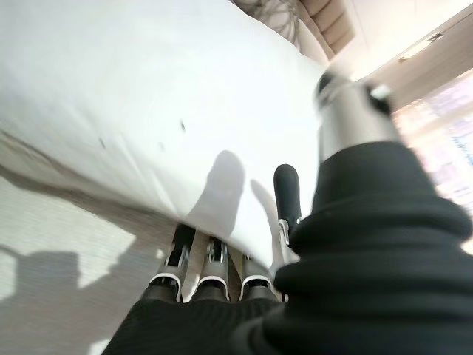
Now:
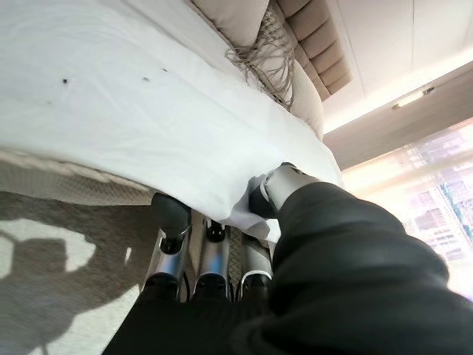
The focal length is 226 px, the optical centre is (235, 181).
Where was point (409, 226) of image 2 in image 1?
hidden
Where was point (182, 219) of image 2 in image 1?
on the gripper
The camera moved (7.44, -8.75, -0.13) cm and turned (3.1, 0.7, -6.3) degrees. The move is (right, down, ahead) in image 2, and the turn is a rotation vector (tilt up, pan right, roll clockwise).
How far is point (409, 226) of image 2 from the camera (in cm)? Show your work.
In image 1: hidden, so can't triangulate
Estimated depth ≈ 175.2 cm
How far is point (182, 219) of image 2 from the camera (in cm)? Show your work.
In image 1: it moves with the camera, so can't triangulate
Estimated depth ≈ 9.6 cm
